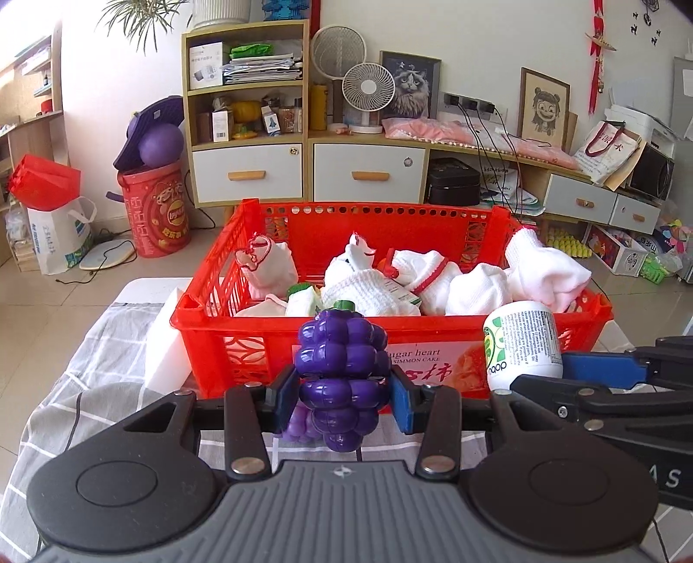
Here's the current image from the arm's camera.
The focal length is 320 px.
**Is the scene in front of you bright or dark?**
The scene is bright and well lit.

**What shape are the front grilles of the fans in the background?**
The fans' front grilles are round.

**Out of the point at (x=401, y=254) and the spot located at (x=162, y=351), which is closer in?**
The closer one is the spot located at (x=162, y=351).

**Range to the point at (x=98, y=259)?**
I'd say 106.8 centimetres.

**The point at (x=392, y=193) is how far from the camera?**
Around 103.7 centimetres.

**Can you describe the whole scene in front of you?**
My black gripper is holding a purple toy bunch of grapes in front of a red plastic basket with white cloth bundles in it, set on a grey checked cloth. Another black gripper at the right holds a white container with a printed label. Behind them is a room with a long wooden cabinet with white drawers, two fans, framed pictures and assorted clutter.

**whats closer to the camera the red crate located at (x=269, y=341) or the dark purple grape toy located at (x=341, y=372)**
Going with the dark purple grape toy.

